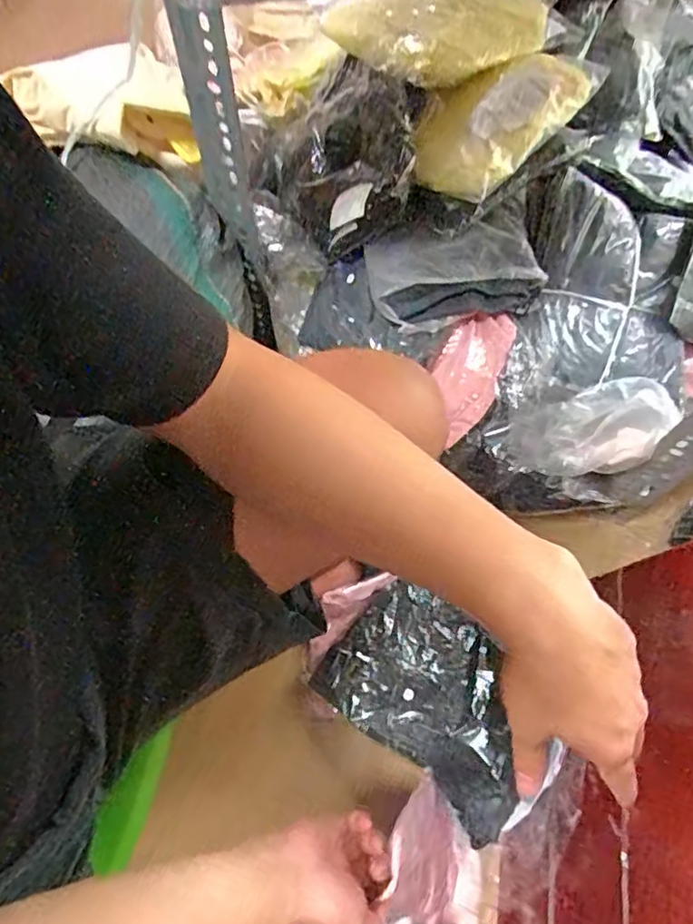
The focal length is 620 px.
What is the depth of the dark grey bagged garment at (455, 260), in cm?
74.5
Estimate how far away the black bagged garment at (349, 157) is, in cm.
80.3
